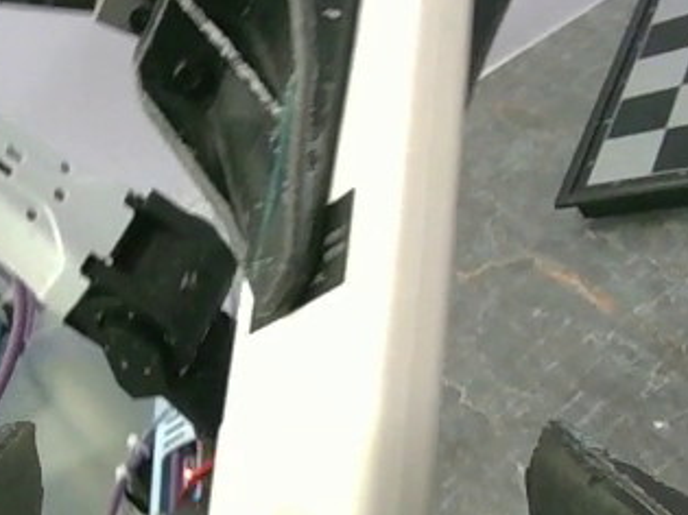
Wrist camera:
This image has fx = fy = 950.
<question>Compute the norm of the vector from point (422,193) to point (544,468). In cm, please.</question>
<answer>4.6 centimeters</answer>
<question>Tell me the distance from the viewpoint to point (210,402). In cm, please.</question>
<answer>51.9 centimeters</answer>
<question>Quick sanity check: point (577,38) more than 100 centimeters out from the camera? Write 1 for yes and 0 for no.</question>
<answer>0</answer>
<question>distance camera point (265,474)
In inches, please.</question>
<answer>5.9 inches</answer>
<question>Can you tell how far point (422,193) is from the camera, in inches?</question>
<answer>5.9 inches</answer>
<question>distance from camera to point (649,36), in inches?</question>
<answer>23.4 inches</answer>
